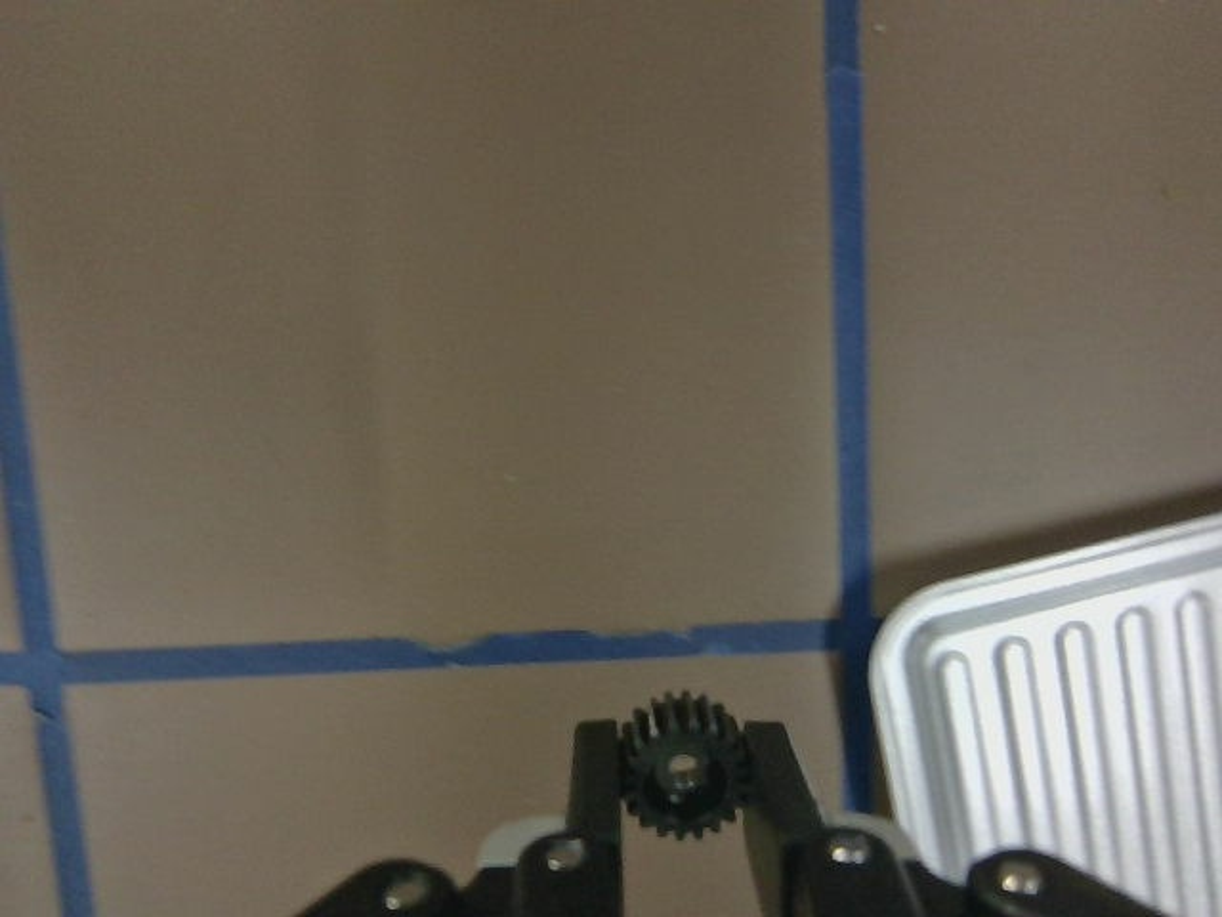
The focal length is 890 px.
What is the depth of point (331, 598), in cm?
26.1
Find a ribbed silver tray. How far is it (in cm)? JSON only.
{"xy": [1051, 688], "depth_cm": 28.2}
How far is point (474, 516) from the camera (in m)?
0.261
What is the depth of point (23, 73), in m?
0.234
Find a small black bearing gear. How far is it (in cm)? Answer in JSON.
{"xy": [680, 746], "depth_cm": 14.0}
